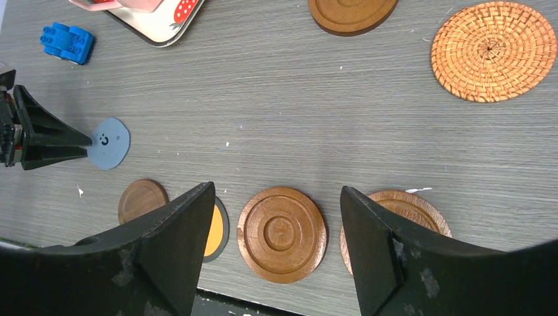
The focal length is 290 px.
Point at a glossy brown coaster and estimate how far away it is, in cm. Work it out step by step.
Location: (281, 235)
Edges: (281, 187), (281, 282)
Size in the image = 282 - 187 = 95 px
True size ≈ 10.8 cm
Distance from the camera = focal length · true size / size in the image = 290 · 10.8 / 95 = 33.0 cm
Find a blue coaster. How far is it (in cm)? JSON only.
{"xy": [107, 151], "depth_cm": 44.9}
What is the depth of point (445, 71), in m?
0.296
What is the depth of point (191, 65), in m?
0.417
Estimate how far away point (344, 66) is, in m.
0.339
